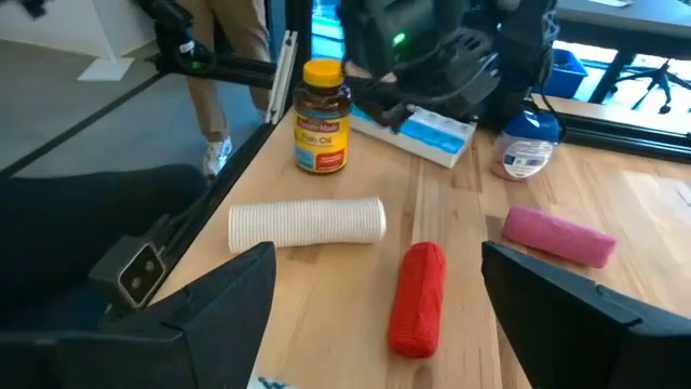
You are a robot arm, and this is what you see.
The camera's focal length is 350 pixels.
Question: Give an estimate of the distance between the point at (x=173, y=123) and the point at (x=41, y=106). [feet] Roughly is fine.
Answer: 3

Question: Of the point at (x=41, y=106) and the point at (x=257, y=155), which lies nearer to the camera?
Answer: point at (x=257, y=155)

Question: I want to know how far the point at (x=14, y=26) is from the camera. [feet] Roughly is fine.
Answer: 8

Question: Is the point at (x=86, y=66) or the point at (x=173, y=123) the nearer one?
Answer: point at (x=173, y=123)

